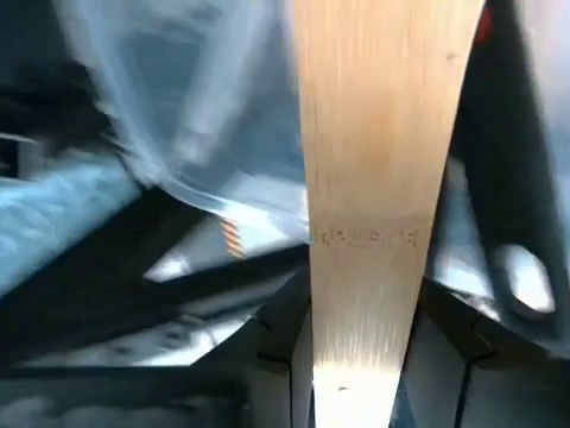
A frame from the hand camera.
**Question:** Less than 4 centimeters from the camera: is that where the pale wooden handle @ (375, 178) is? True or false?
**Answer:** false

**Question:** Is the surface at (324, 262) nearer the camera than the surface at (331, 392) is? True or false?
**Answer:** true

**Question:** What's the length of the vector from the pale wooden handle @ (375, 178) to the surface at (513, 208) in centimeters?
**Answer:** 6.2

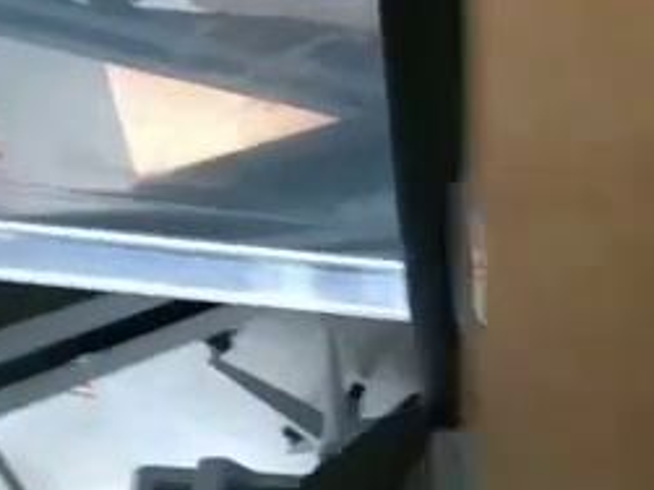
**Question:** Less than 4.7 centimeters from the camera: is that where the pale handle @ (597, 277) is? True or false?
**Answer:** false

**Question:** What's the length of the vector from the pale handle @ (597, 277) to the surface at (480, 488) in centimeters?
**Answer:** 2.5

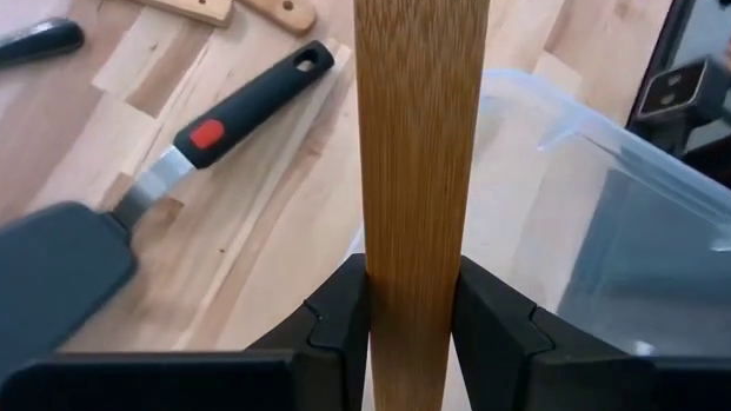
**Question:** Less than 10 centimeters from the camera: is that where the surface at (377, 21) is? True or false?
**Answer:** true

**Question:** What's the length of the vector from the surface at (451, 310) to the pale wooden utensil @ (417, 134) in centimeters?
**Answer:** 4.2

